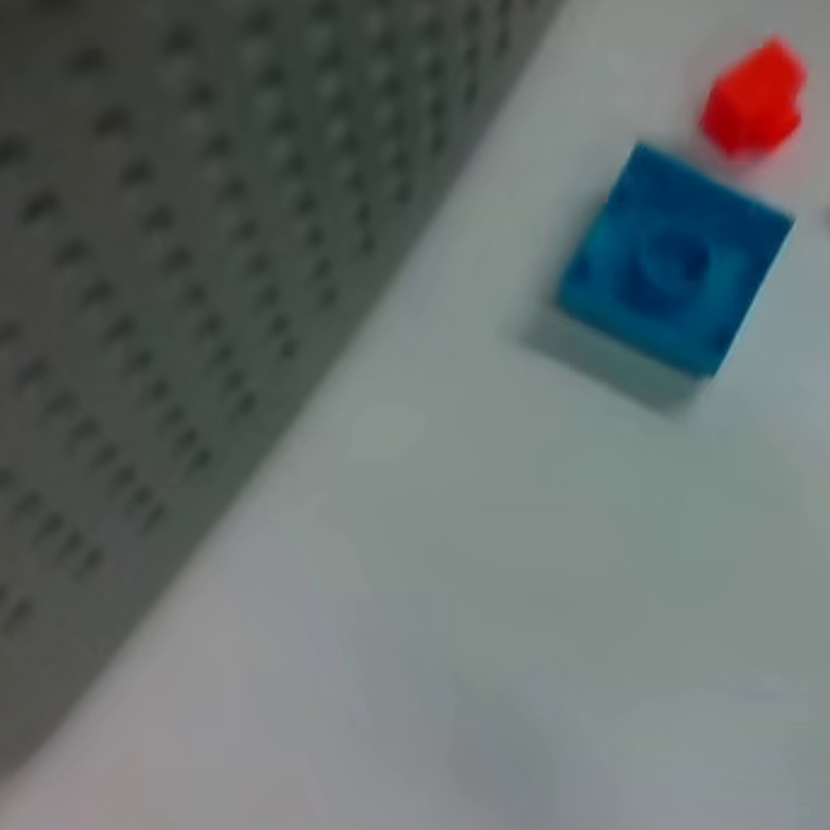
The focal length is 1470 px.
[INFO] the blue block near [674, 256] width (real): 31 mm
